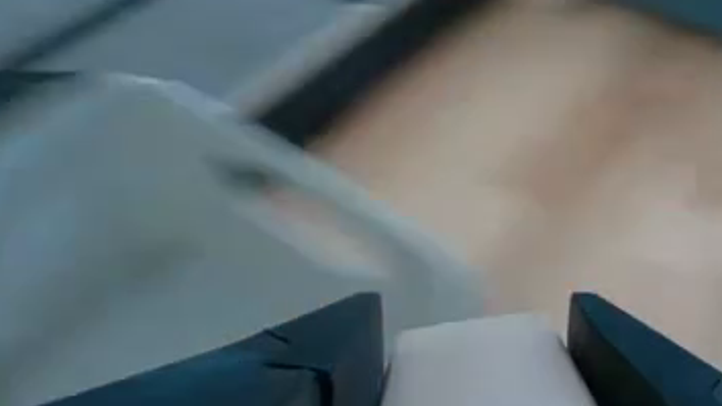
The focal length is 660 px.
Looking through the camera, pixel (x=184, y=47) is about 165.6 cm away.
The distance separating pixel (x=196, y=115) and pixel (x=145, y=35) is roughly 163.3 cm.
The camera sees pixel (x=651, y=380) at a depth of 7.1 cm.
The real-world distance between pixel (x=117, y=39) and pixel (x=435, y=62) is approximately 155.4 cm.
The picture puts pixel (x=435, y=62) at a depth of 31.4 cm.
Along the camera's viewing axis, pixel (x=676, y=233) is 24.5 cm out.
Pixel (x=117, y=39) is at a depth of 169.1 cm.
